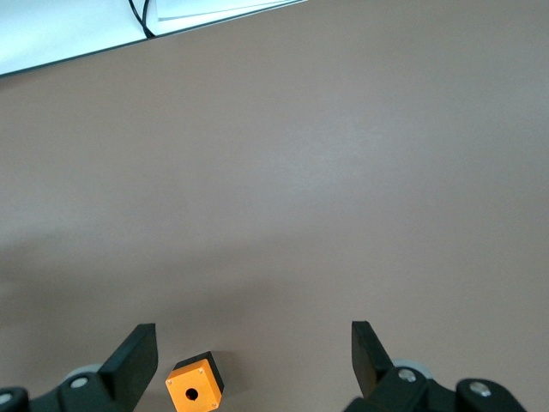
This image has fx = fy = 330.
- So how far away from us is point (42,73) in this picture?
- about 24.7 inches
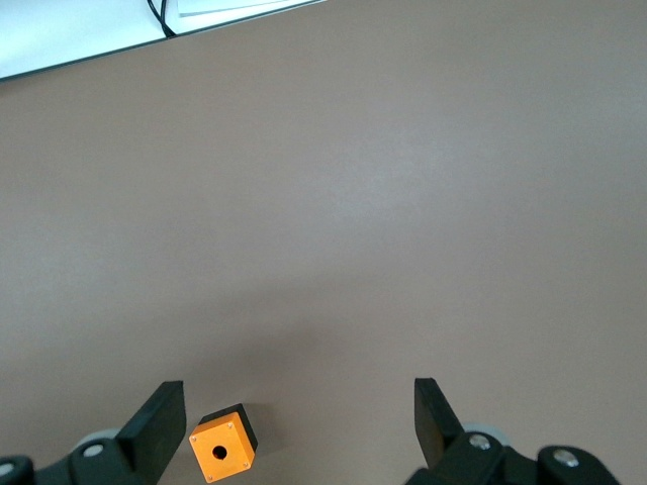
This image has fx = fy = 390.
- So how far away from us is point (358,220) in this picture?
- about 24.7 inches
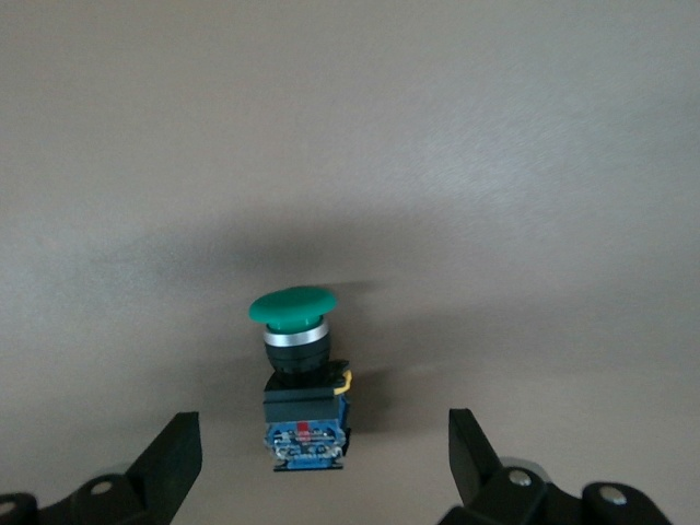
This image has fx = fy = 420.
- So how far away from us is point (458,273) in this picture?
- about 7.9 inches
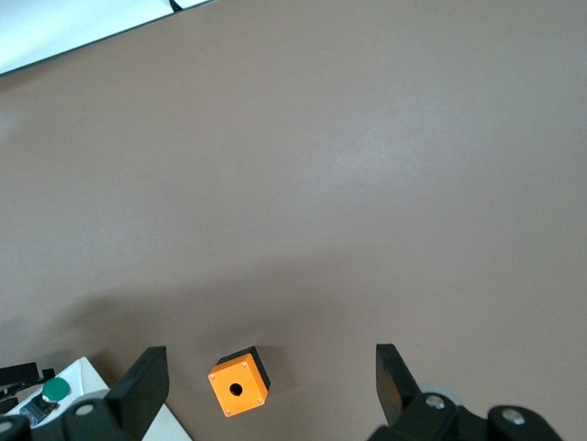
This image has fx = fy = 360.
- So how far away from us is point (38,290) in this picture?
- about 26.8 inches
